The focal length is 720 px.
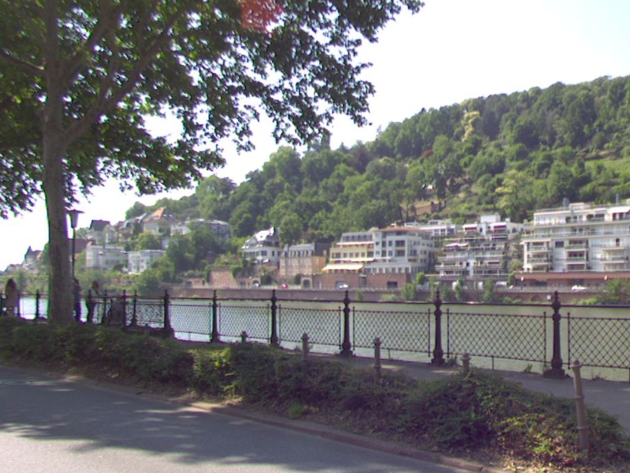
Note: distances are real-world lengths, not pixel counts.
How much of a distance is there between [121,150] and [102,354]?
59.7ft

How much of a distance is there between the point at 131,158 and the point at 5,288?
690cm

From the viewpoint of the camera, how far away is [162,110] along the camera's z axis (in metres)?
34.3

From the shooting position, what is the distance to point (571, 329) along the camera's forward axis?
10.4m

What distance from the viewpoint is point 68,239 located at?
20824 millimetres

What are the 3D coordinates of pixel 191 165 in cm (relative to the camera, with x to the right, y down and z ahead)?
(-472, -271, 3023)

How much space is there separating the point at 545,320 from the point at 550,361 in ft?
2.01

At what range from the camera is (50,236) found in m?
20.6

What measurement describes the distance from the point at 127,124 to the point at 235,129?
31.0 feet

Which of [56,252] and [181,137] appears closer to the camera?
[56,252]

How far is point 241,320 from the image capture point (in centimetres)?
1750

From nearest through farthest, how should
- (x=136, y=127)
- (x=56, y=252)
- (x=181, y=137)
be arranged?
(x=56, y=252) < (x=181, y=137) < (x=136, y=127)

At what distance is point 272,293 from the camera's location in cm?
1653

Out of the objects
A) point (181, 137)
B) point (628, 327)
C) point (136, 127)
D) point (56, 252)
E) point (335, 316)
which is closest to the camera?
point (628, 327)

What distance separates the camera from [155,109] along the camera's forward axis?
2980 cm

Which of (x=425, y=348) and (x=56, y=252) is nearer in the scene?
(x=425, y=348)

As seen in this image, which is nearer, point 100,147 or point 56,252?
point 56,252

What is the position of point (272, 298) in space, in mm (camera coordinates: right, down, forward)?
(-880, 1349, 16446)

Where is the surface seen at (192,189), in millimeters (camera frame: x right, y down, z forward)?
(-5130, -1952, 32974)

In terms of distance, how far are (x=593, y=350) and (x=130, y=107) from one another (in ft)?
77.1

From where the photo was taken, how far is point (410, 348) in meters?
13.1

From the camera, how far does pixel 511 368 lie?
38.7ft

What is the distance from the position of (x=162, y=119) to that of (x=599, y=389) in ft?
91.3
